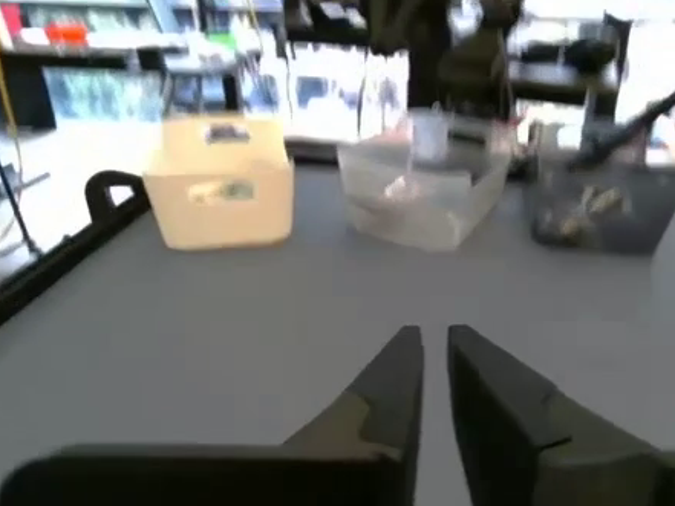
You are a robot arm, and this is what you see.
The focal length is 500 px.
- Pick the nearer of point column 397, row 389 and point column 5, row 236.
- point column 397, row 389
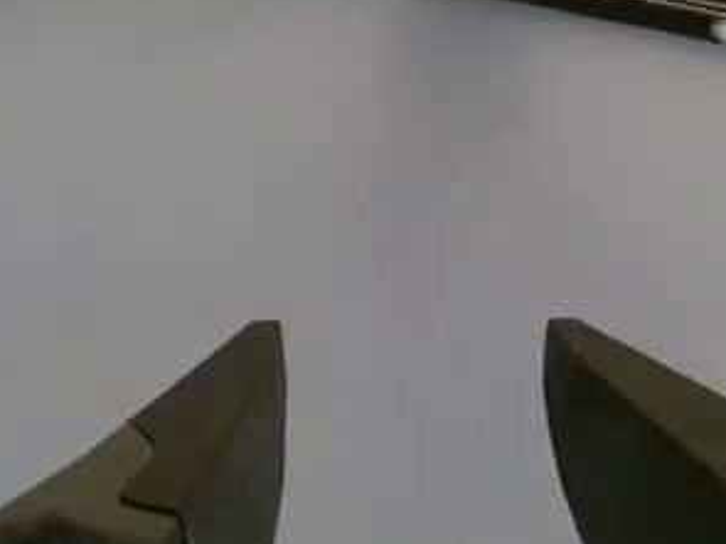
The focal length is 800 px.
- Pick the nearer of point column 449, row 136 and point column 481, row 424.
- point column 481, row 424
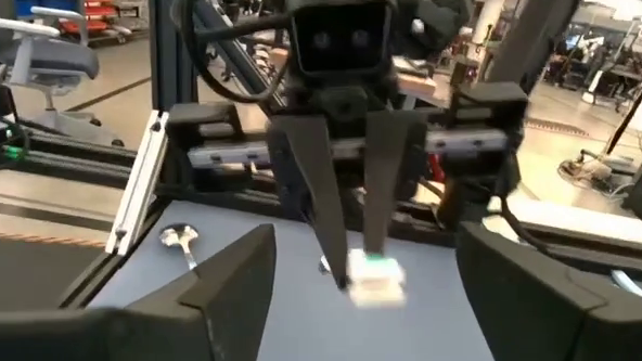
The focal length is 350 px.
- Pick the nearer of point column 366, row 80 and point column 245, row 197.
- point column 366, row 80
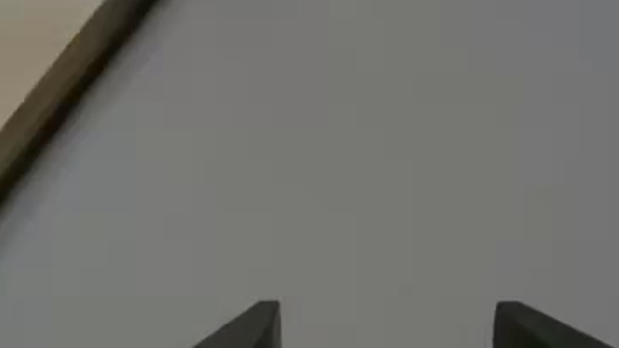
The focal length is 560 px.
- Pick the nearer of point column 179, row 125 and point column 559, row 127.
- point column 559, row 127
